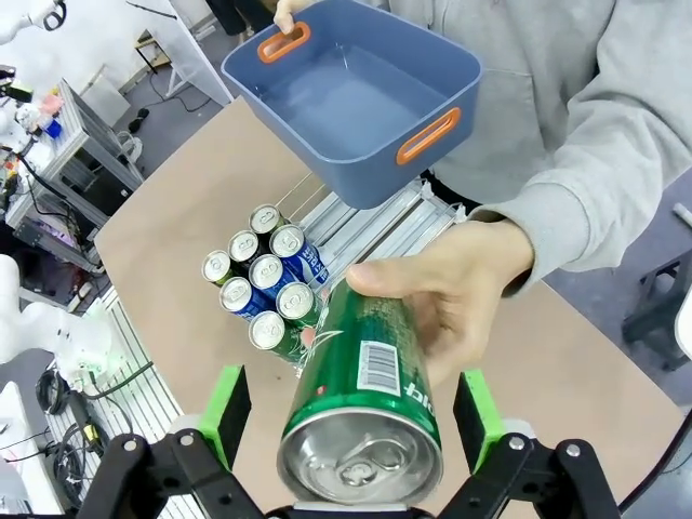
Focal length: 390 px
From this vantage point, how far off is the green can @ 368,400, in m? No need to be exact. 0.12m
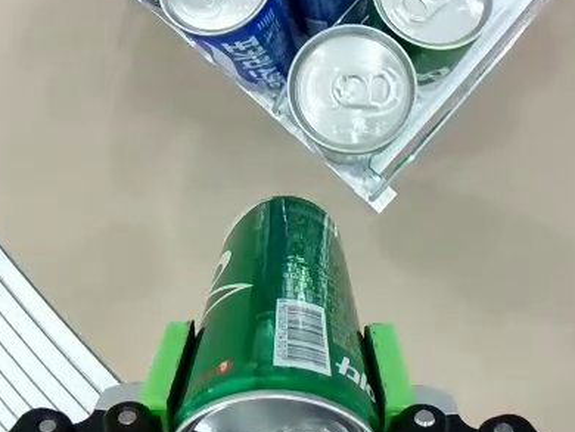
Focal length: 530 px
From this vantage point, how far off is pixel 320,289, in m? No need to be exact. 0.14m
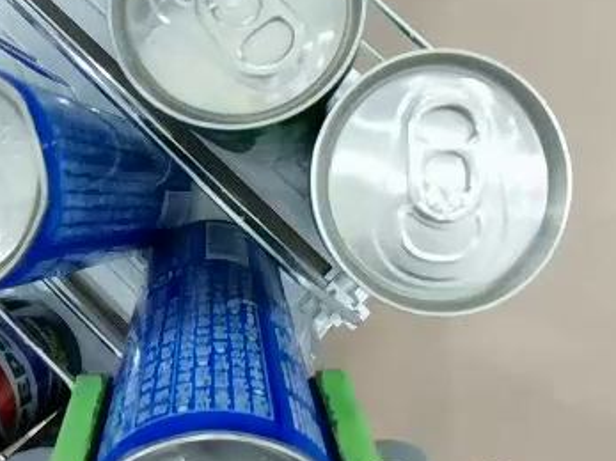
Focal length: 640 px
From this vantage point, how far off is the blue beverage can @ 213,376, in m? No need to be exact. 0.12m
